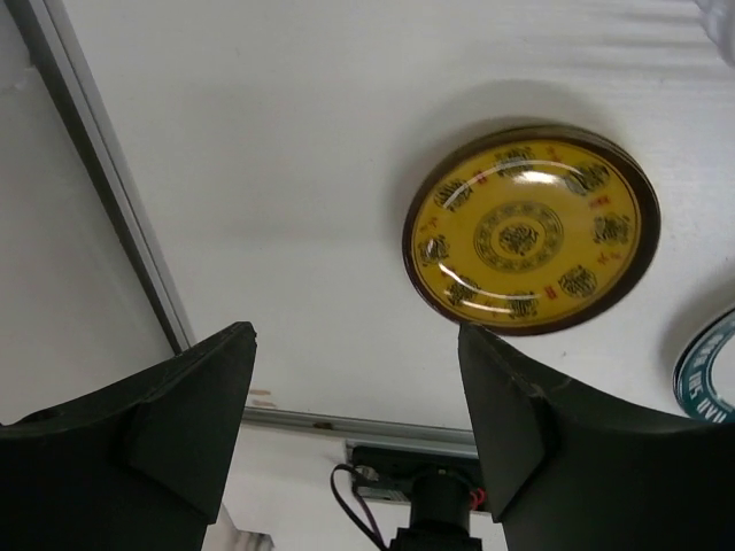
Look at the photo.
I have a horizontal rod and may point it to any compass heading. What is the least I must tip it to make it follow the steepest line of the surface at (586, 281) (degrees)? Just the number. 14
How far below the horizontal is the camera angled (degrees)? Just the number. 52
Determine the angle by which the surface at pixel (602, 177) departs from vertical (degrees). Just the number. 73
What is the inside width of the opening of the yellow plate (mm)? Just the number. 137
